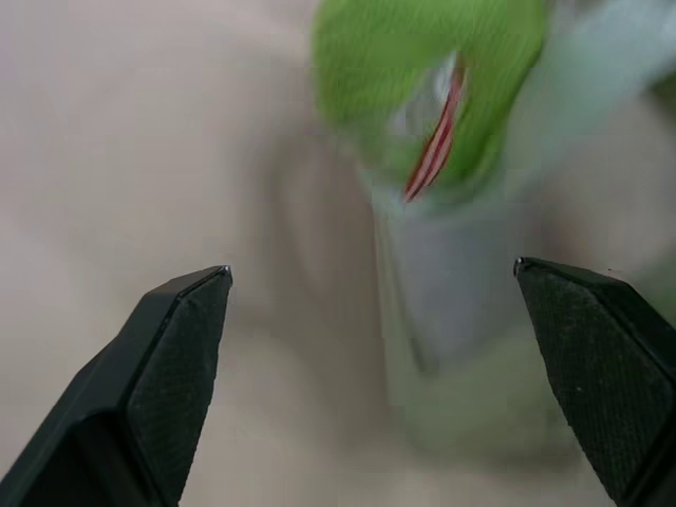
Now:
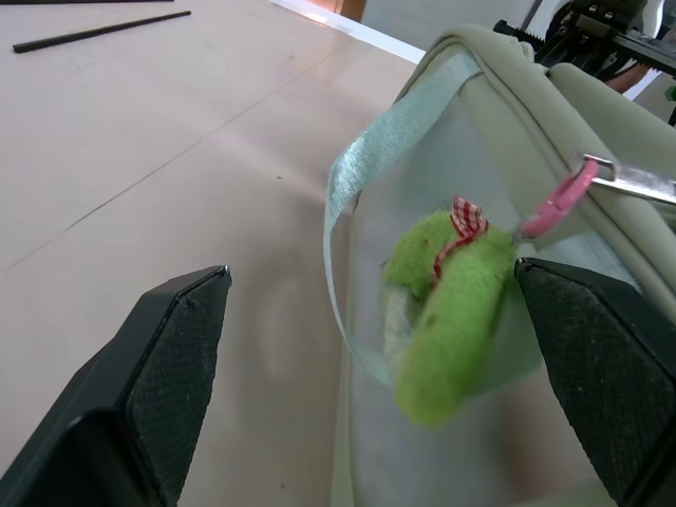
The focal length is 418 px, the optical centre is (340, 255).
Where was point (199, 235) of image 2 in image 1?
[213, 117]
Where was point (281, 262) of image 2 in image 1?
[295, 137]
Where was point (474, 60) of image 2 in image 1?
out of view
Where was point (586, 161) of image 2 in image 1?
out of view
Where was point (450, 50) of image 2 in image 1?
out of view
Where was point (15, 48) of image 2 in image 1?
out of view
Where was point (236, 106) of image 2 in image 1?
out of view
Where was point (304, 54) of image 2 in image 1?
out of view
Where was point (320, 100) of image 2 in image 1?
out of view
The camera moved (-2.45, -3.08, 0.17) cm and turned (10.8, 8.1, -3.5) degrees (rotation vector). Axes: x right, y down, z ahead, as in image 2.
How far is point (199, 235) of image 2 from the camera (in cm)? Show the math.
Match in image 1: (213, 117)
Lens distortion: small
Corrected for the turn = (213, 117) rotated by (-10.8, -8.1, 3.5) degrees = (159, 186)
Parallax in y = 186 − 235 = -49 px
Pixels from centre = 186 − 255 = -69 px
Depth = (focal length × move down − pixels from centre × move ahead) / parallax = (418 × (-3.08) − (-69) × 0.17) / (-49) = (-1287.44 − (-11.73)) / (-49) = -1275.71 / (-49) = 26.0 cm
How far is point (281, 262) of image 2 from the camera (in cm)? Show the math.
Match in image 1: (295, 137)
Lens distortion: small
Corrected for the turn = (295, 137) rotated by (-10.8, -8.1, 3.5) degrees = (241, 213)
Parallax in y = 213 − 262 = -49 px
Pixels from centre = 213 − 255 = -42 px
Depth = (focal length × move down − pixels from centre × move ahead) / parallax = (418 × (-3.08) − (-42) × 0.17) / (-49) = (-1287.44 − (-7.14)) / (-49) = -1280.3 / (-49) = 26.1 cm
